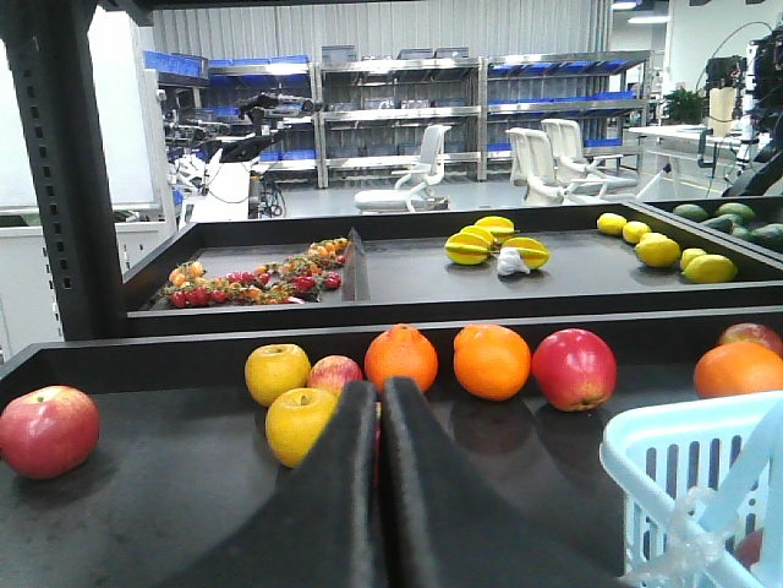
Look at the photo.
Input: What's the actual width across the bright pink-red apple?
A) 2 in
B) 4 in
Output: B)
Input: Can you estimate how far the bright pink-red apple is from the pale blue-white slotted plastic basket?
A) 3 in
B) 10 in
C) 7 in
D) 5 in
Output: B)
